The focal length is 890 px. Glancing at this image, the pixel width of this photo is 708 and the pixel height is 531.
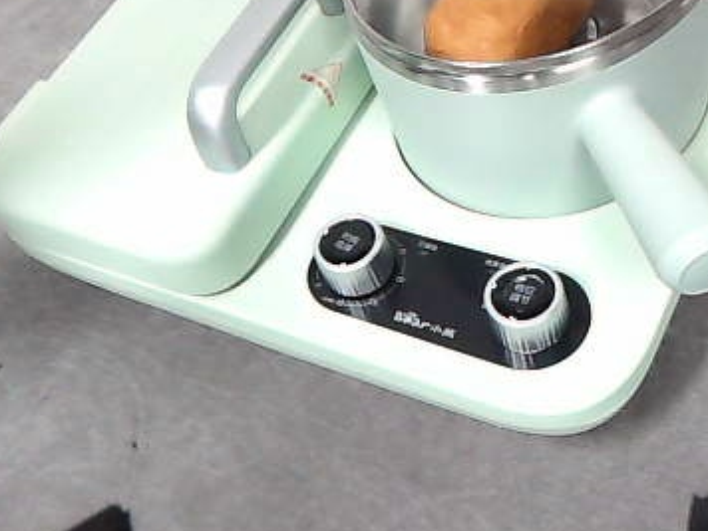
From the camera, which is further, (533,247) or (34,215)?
(34,215)

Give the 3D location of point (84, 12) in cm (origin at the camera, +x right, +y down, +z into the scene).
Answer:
(-20.4, -19.2, 71.3)

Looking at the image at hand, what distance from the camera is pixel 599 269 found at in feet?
1.246

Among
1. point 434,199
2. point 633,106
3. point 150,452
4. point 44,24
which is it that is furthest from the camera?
point 44,24

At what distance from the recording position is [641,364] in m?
0.354

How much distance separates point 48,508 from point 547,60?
32.4 centimetres

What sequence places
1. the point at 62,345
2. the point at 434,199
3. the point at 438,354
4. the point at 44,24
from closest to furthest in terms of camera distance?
1. the point at 438,354
2. the point at 434,199
3. the point at 62,345
4. the point at 44,24

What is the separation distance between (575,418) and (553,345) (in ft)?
0.103

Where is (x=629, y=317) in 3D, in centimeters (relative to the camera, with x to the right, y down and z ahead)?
(11.3, 2.1, 36.3)

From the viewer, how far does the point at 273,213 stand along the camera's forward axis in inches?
17.15

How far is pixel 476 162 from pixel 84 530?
0.967 ft

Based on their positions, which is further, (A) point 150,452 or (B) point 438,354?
(A) point 150,452

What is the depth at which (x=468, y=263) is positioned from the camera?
39.9 cm

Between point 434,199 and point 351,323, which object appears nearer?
point 351,323

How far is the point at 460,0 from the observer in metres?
0.381

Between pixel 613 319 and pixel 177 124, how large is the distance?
0.237 meters

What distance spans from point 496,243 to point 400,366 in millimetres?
73

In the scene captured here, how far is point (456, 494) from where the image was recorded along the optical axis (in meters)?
0.398

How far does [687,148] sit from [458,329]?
0.443ft

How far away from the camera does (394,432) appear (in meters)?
0.425

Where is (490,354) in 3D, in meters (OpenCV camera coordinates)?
(0.057, 0.037, 0.370)

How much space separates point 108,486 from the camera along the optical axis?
454 millimetres

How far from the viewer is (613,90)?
343mm
